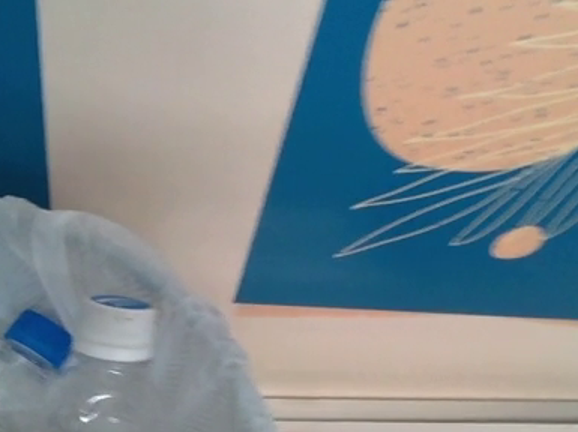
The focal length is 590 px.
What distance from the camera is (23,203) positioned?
0.248 meters

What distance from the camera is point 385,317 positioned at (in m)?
0.468

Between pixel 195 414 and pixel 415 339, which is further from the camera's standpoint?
pixel 415 339

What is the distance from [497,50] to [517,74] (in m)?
0.021

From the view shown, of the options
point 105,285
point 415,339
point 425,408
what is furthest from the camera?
point 425,408

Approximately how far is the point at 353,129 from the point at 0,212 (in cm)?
18.4

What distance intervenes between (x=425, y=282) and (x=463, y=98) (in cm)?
16.2

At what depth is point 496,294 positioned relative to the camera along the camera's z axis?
46.2cm

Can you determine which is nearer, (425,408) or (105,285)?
(105,285)

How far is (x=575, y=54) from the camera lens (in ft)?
1.025

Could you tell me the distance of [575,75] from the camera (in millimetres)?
322

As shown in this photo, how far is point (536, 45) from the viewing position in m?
0.306

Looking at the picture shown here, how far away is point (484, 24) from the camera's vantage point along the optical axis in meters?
0.294

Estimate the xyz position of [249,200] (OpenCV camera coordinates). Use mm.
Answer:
(-24, -9, 359)

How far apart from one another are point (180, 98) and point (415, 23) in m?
0.119

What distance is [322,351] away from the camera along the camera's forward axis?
0.496 m

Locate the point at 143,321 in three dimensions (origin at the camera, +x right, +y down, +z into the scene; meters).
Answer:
(-0.059, 0.043, 0.234)

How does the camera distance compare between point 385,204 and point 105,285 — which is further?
point 385,204

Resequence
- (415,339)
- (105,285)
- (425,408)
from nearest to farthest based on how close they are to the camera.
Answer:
(105,285) < (415,339) < (425,408)

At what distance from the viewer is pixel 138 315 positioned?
9.20 inches

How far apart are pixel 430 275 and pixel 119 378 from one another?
0.832 ft

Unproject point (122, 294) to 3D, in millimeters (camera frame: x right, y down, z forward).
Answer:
(-70, 33, 244)

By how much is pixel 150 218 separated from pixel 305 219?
0.315 feet
